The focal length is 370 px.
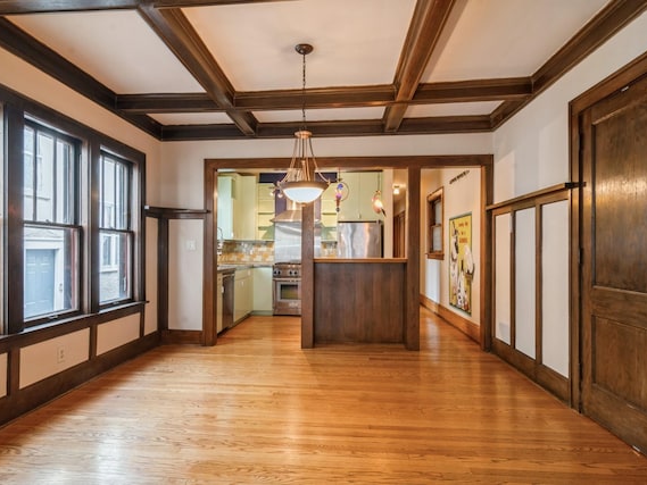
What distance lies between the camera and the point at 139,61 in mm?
2862

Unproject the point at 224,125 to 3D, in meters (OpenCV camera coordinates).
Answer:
(-1.18, -1.39, 4.35)

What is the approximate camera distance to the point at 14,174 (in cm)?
241

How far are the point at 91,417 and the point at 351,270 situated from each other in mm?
2953

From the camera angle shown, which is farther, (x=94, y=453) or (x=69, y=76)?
(x=69, y=76)

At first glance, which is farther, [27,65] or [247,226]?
[247,226]

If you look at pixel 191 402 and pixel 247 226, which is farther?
pixel 247 226

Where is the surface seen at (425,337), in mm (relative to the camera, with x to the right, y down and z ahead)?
(1313, 1231, 4850)

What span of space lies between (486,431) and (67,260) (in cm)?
346

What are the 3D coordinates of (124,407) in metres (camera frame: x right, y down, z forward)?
(-1.45, 1.20, 2.65)

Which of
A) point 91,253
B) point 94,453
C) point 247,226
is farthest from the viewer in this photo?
point 247,226

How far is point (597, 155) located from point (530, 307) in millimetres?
1483

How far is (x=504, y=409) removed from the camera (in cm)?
276

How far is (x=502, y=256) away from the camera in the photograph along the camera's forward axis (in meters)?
4.04

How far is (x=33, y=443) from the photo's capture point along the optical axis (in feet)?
7.01

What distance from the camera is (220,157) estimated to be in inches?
175

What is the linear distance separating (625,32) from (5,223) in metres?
4.05

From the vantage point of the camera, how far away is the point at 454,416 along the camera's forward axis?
264cm

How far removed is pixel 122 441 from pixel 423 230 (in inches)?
241

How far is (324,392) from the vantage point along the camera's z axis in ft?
9.94

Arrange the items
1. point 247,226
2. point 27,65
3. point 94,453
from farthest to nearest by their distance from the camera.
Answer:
point 247,226 > point 27,65 > point 94,453

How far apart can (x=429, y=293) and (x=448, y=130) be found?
367 centimetres

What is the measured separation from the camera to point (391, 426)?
8.11ft
